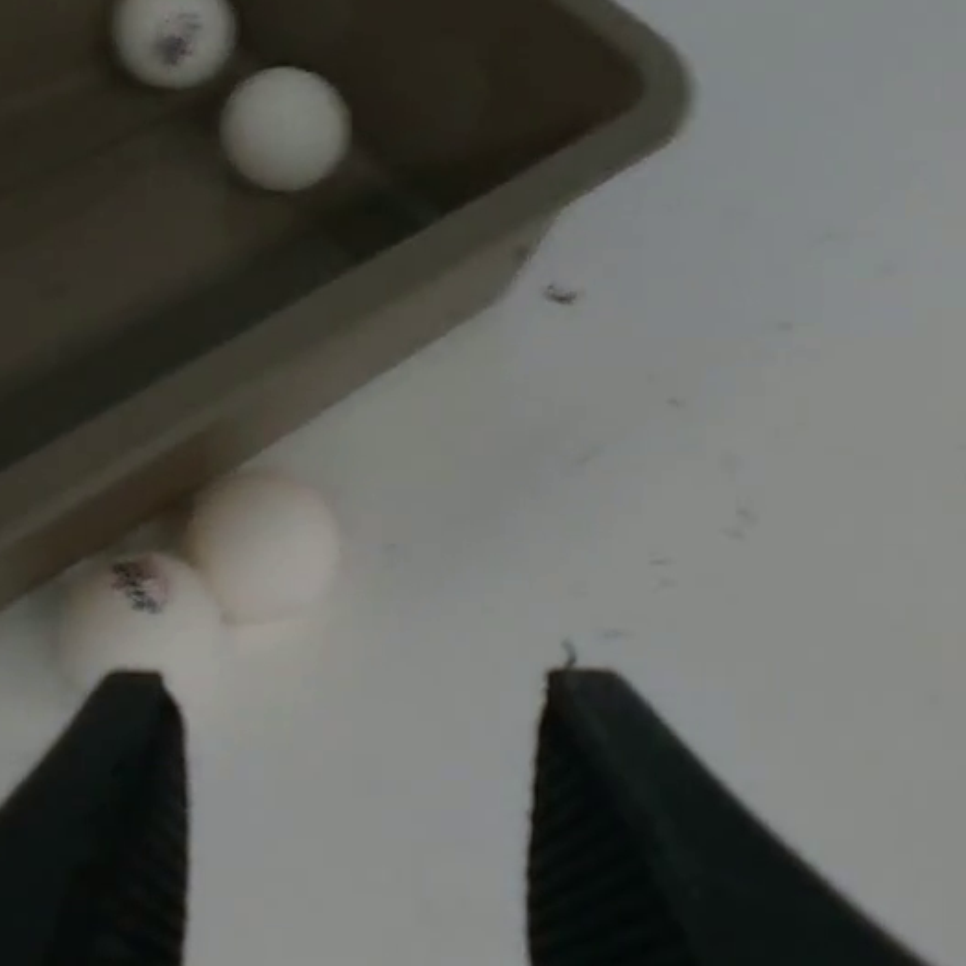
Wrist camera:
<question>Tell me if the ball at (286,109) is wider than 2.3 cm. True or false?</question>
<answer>true</answer>
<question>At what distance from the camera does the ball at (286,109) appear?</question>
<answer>The distance from the camera to the ball at (286,109) is 531 mm.</answer>
